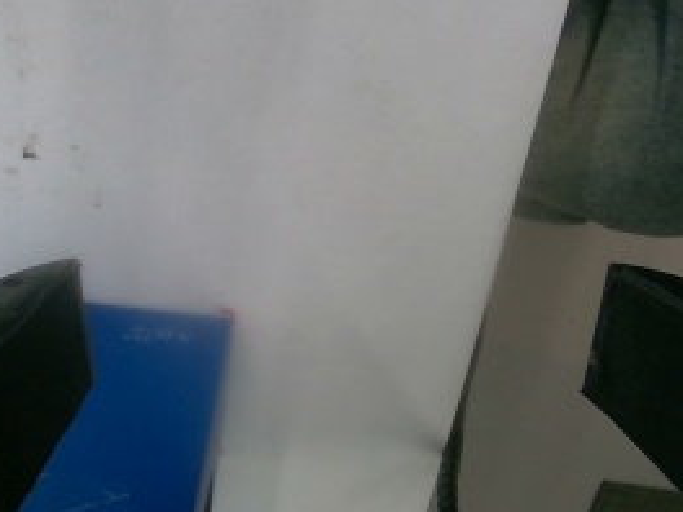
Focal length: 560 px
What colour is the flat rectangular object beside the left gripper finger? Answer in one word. Blue
Give me the depth of the spot at pixel (135, 171). That's 286 mm.
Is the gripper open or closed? The gripper is open.
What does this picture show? A flat rectangular object lies on a white surface between two dark gripper fingers, with the floor and some draped dark fabric visible beyond the surface's edge.
The spot at pixel (629, 458) or the spot at pixel (332, 288): which one is farther away from the camera? The spot at pixel (629, 458) is further.
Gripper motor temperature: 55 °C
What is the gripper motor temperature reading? The gripper motor temperature is 55 °C.
Please tell me the depth of the point at pixel (122, 396) as seen from the camera. Its depth is about 236 mm.
